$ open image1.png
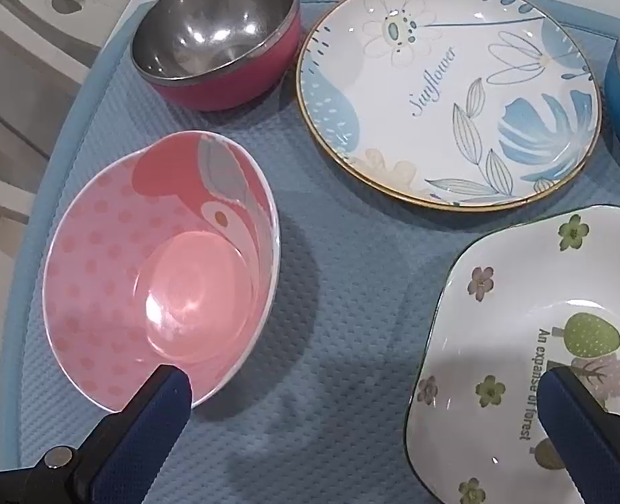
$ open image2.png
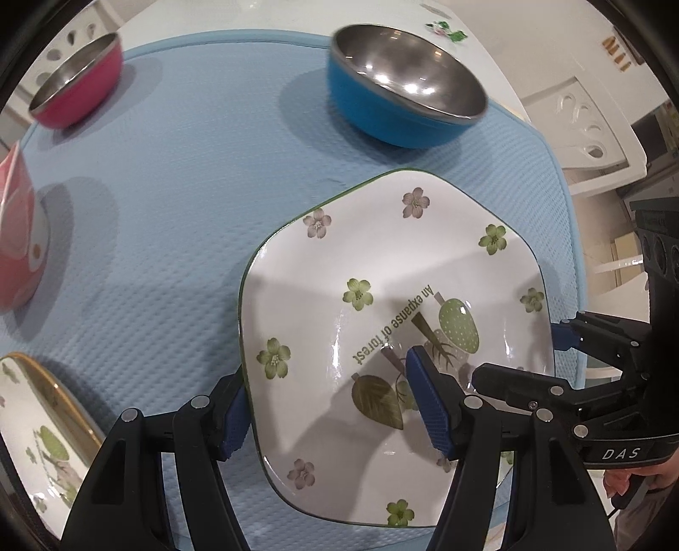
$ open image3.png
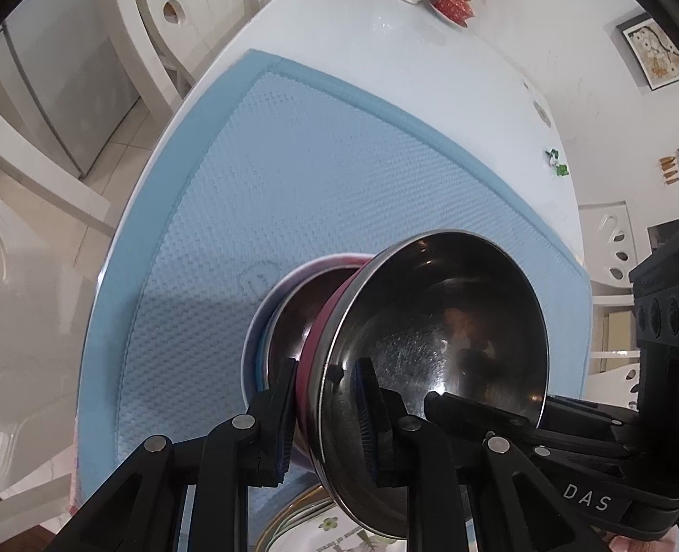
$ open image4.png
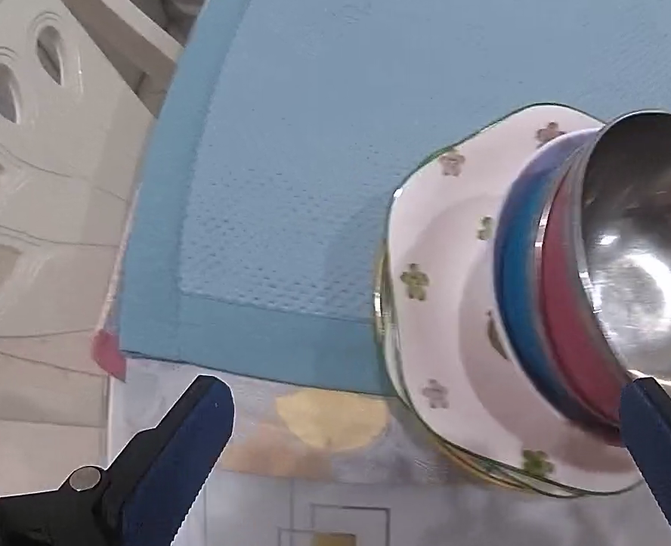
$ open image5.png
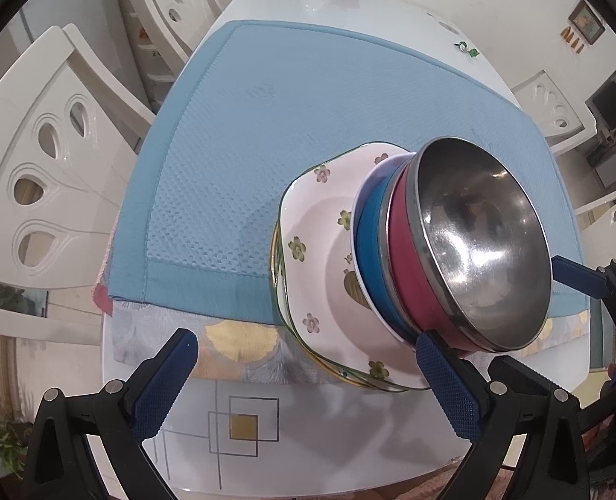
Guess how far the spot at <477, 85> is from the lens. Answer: 38.0 centimeters
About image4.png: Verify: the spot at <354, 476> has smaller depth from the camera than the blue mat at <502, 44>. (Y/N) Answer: Y
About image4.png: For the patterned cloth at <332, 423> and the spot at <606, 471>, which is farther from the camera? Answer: the patterned cloth at <332, 423>
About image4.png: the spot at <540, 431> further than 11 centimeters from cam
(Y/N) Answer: Y
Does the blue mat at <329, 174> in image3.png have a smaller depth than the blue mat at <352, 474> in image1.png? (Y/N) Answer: N
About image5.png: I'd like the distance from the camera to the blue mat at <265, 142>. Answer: 24.3 centimeters
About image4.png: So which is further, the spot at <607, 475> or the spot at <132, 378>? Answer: the spot at <132, 378>
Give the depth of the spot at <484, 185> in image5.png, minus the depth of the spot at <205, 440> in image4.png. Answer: 2.6 centimeters
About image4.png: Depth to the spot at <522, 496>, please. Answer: 21.1 centimeters
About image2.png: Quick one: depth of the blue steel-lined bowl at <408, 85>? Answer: 17.9 centimeters
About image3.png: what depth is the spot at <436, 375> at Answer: 14.2 centimeters
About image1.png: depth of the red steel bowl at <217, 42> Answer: 26.1 centimeters
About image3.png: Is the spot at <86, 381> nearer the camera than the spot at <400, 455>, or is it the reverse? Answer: the spot at <400, 455>
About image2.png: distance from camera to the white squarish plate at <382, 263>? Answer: 15.6 centimeters
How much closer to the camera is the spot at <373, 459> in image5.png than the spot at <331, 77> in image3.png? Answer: 8.8 centimeters
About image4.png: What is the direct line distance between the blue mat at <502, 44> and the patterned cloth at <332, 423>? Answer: 26.7 centimeters
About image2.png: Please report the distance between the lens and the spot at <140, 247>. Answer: 13.8 centimeters
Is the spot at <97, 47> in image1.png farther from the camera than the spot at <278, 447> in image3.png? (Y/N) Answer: Y
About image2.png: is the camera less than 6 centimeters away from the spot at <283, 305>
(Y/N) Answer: N
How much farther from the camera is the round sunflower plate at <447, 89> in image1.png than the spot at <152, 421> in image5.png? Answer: 17.8 centimeters
